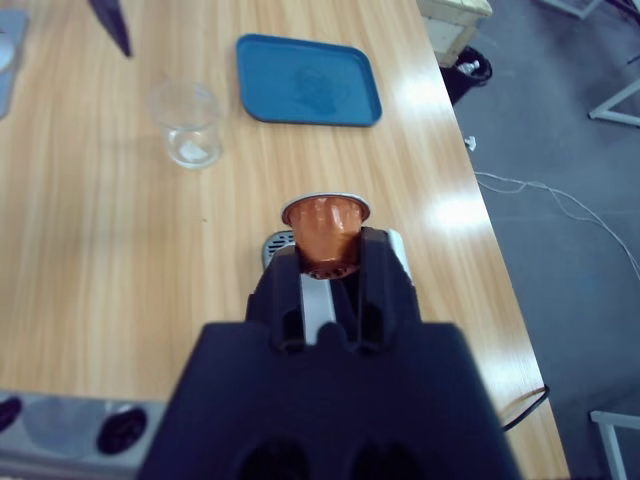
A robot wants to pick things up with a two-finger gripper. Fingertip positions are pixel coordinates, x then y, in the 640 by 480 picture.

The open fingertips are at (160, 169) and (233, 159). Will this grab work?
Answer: No

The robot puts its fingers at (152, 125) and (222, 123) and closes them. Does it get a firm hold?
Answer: Yes

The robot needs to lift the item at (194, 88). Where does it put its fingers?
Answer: [[151, 124], [223, 125]]

